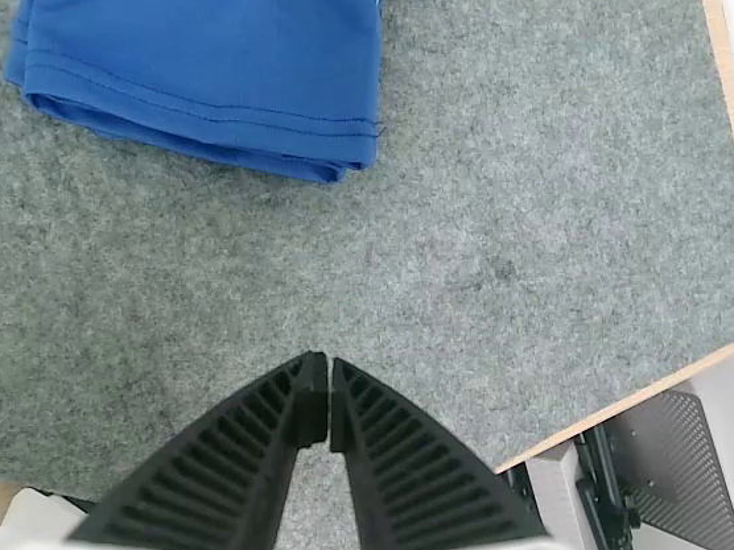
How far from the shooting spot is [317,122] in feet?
0.831

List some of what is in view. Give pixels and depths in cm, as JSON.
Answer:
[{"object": "blue shirt", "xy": [210, 48], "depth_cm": 24.0}]

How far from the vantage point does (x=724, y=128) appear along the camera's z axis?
38.5cm

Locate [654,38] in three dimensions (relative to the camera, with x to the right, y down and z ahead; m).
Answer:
(0.170, -0.140, 0.361)

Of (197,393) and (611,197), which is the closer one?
(197,393)

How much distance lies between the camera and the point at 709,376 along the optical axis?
2.487ft

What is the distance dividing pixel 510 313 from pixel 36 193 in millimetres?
237

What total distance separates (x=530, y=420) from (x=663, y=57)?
230 millimetres

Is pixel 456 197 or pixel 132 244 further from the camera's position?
pixel 456 197

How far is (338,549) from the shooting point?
0.905ft

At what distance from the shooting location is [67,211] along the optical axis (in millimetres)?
245

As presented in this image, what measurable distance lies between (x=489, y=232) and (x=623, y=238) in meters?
0.092

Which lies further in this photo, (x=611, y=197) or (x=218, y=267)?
(x=611, y=197)

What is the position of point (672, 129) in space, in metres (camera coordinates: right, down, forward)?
(0.185, -0.088, 0.369)

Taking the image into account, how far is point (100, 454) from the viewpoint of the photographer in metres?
0.252

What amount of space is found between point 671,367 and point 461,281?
157 millimetres

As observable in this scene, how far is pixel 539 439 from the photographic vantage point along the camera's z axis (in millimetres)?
340

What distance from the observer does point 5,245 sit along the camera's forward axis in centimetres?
23.7
